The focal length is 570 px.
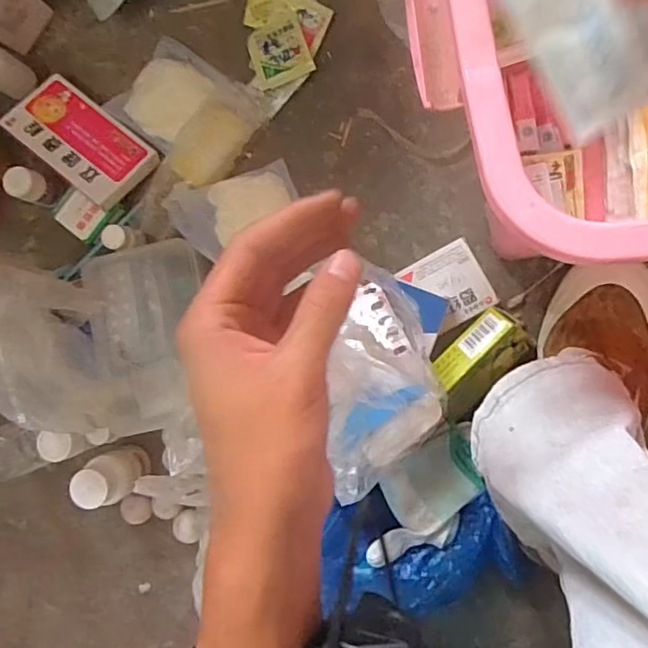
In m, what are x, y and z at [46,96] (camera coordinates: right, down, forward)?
(-0.287, -0.237, 0.578)

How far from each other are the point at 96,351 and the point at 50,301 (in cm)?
7.3

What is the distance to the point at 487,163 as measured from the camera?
286 mm

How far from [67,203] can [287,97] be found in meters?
0.249

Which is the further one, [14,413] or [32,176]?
[32,176]

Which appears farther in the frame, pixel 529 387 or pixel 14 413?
pixel 14 413

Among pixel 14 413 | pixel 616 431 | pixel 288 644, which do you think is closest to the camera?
pixel 288 644

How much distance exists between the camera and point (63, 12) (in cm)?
59.4

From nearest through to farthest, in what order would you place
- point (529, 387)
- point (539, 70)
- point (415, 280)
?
point (539, 70)
point (529, 387)
point (415, 280)

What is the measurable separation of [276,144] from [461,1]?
0.994 feet

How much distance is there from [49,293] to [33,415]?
0.330 feet

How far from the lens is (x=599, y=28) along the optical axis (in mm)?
263

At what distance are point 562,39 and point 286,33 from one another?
357 mm

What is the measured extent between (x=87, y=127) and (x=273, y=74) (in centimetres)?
19.7

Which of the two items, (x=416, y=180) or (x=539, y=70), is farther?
(x=416, y=180)

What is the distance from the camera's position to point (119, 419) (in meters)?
0.550

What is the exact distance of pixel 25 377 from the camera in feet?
1.477

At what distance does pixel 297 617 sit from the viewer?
0.248 m

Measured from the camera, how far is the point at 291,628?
9.65 inches

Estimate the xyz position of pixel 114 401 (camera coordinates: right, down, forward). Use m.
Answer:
(-0.188, 0.068, 0.517)

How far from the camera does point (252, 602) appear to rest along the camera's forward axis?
0.763 feet

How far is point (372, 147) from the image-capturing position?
558 mm

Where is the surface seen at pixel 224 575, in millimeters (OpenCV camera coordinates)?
(-40, 101, 235)
